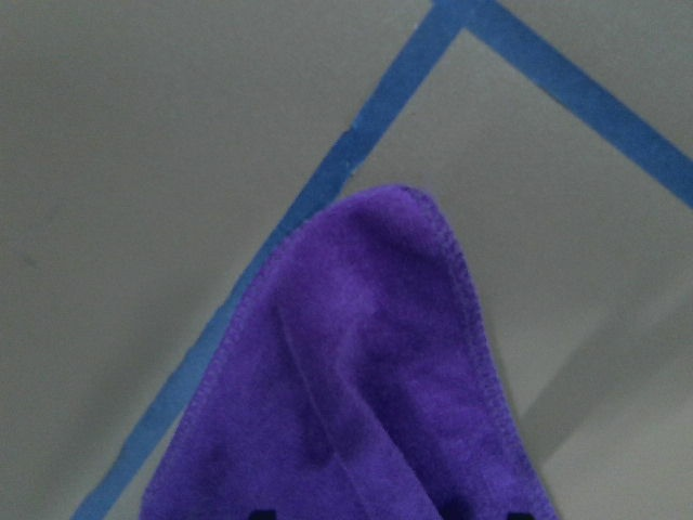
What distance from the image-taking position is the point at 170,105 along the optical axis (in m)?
0.145

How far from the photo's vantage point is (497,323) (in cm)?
15.7

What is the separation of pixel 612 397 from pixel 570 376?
16 mm

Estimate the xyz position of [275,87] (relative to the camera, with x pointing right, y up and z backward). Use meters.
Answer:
(-0.021, 0.049, -0.142)

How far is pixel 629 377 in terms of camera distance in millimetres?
159

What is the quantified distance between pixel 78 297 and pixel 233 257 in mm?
54

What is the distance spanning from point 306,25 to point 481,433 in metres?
0.137

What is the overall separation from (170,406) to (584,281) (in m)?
0.141

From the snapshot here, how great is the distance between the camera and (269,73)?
0.465ft

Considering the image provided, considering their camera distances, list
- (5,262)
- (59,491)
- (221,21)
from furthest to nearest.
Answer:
(59,491), (5,262), (221,21)

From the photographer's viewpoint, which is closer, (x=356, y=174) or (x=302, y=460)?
(x=356, y=174)

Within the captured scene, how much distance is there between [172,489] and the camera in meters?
0.176

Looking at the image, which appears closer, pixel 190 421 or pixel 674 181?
pixel 674 181

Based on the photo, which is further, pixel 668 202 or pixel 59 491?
pixel 59 491

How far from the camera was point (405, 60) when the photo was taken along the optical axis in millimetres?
139

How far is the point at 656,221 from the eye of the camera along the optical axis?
0.480ft

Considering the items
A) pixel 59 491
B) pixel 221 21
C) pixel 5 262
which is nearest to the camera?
pixel 221 21

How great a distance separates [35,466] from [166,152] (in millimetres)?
126

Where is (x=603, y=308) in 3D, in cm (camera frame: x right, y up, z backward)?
(7.9, -1.5, -15.4)

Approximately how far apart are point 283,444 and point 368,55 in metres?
0.126

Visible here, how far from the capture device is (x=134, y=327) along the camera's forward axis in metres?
0.164

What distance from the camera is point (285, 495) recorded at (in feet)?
0.573

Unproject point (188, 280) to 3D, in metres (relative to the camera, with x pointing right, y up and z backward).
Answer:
(-0.050, -0.007, -0.159)
